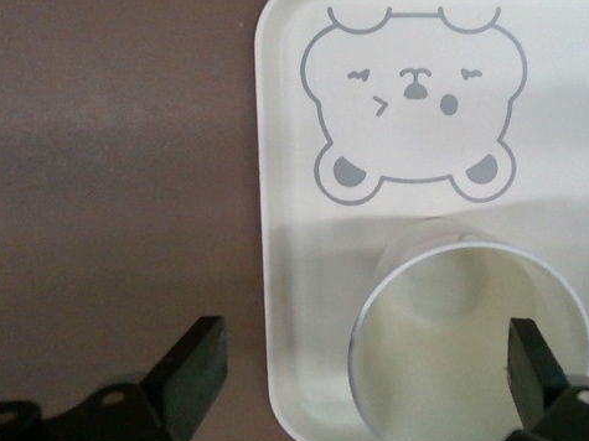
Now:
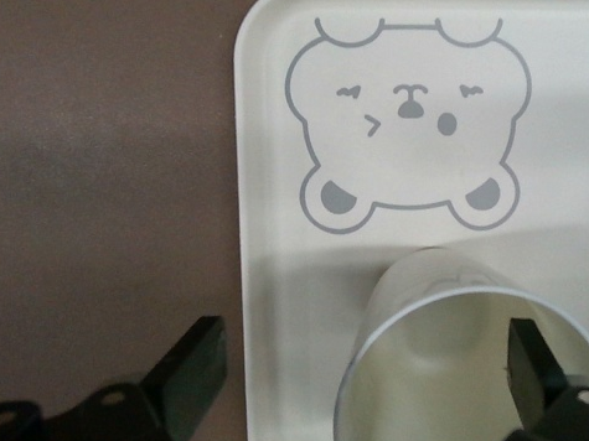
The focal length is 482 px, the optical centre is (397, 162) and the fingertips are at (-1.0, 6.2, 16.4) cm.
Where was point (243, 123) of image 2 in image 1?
[263, 104]
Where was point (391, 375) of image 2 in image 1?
[397, 332]
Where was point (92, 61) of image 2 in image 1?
[124, 47]
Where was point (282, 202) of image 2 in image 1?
[298, 176]
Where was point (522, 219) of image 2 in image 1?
[518, 193]
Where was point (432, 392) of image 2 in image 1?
[434, 347]
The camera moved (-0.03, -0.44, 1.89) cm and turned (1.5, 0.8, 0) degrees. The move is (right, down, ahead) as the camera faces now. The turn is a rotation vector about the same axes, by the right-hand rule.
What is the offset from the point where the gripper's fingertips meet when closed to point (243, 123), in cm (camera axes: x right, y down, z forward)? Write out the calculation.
Same point in image 1: (263, 104)
Lens distortion: small
Corrected for the turn = (263, 104) rotated by (-1.5, -0.8, 0) degrees = (256, 117)
Disparity in x = 256 - 243 = 13 px
Pixels from centre = 256 - 397 = -141 px
Depth = (focal length * move right - pixels from centre * move ahead) / disparity = (482 * (-0.03) - (-141) * 1.89) / 13 = (-14.46 - (-266.49)) / 13 = 252.03 / 13 = 19.4 cm
Right of the camera = (x - centre x) * depth / focal length = (243 - 397) * 19.4 / 482 = -6.2 cm
Down from the camera = (y - centre y) * depth / focal length = (123 - 162) * 19.4 / 482 = -1.6 cm
Offset = (right, down, depth) - fingertips = (-6.2, -1.6, 19.4) - (-1.0, 6.2, 16.4) = (-5.2, -7.8, 3.0) cm
If I closed now, would that point be between the fingertips? no
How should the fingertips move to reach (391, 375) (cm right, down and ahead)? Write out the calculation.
Same point in image 1: (397, 332)
Lens distortion: small
Corrected for the turn = (397, 332) rotated by (-1.5, -0.8, 0) degrees = (390, 346)
Disparity in y = 346 - 375 = -29 px
Pixels from centre = 346 - 162 = 184 px
Depth = (focal length * move down - pixels from centre * move ahead) / disparity = (482 * (-0.44) - 184 * 1.89) / (-29) = (-212.08 - 347.76) / (-29) = -559.84 / (-29) = 19.3 cm
Right of the camera = (x - centre x) * depth / focal length = (391 - 397) * 19.3 / 482 = -0.2 cm
Down from the camera = (y - centre y) * depth / focal length = (375 - 162) * 19.3 / 482 = 8.5 cm
Offset = (right, down, depth) - fingertips = (-0.2, 8.5, 19.3) - (-1.0, 6.2, 16.4) = (0.8, 2.3, 2.9) cm
If I closed now, would that point be between the fingertips? no
